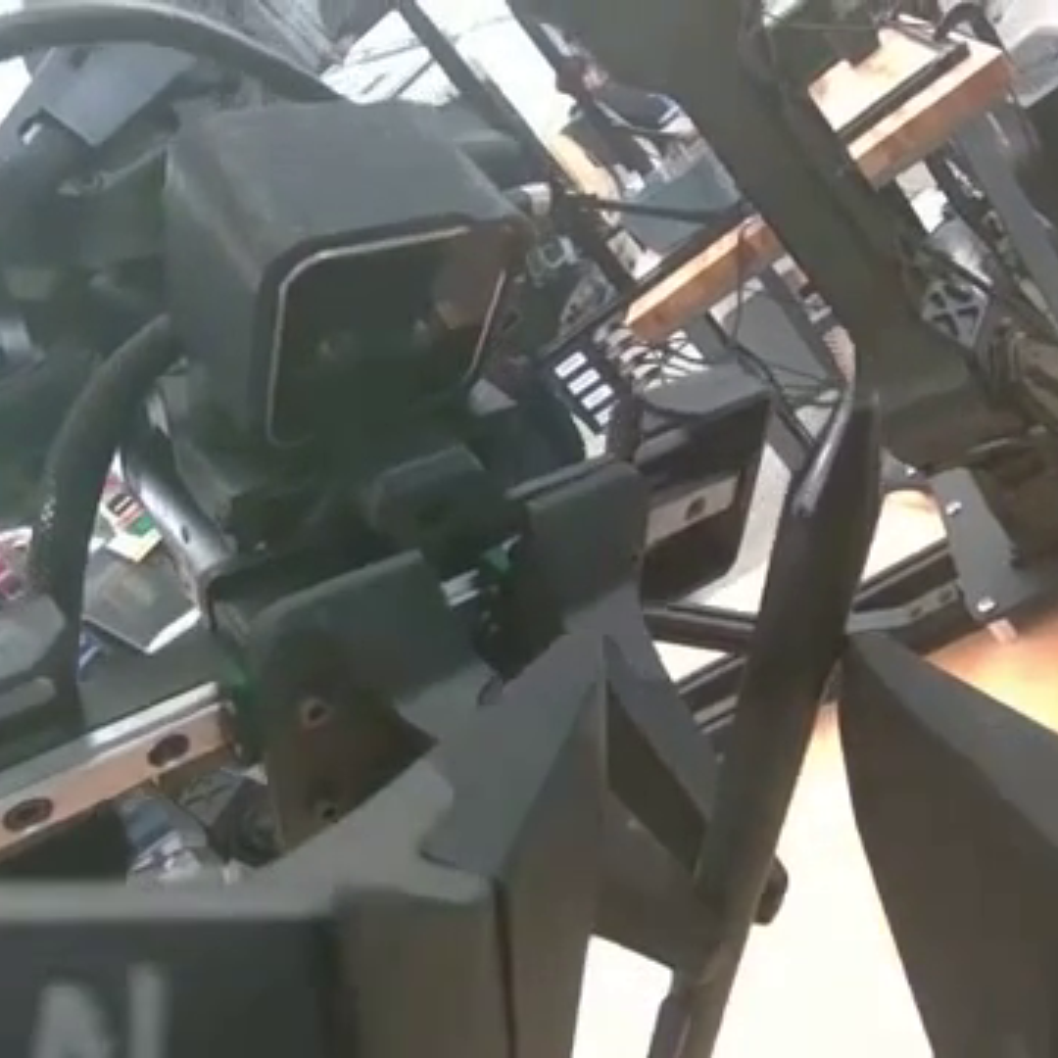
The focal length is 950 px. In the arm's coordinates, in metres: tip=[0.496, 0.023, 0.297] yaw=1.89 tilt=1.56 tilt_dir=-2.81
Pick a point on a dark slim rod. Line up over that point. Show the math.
Dark slim rod: at (821, 504)
Going straight down, the gripper lands at: (754, 713)
Offset right in the picture ≈ 0.021 m
Offset up in the picture ≈ -0.002 m
Picture right, in the arm's axes = (cos(yaw), sin(yaw)) = (cos(1.89), sin(1.89)) = (-0.314, 0.949)
Picture up, in the arm's axes = (-sin(yaw), cos(yaw)) = (-0.949, -0.314)
Move = offset right × picture right + offset up × picture up = 0.021 × (-0.314, 0.949) + (-0.002) × (-0.949, -0.314) = (-0.005, 0.021) m
Goal = tip + move = (0.496, 0.023) + (-0.005, 0.021) = (0.491, 0.044) m
Length of the move = √((-0.005)² + 0.021²) = 0.022 m
Lined up before the move (within 0.02 m)? 0.022 ≥ 0.02, so no
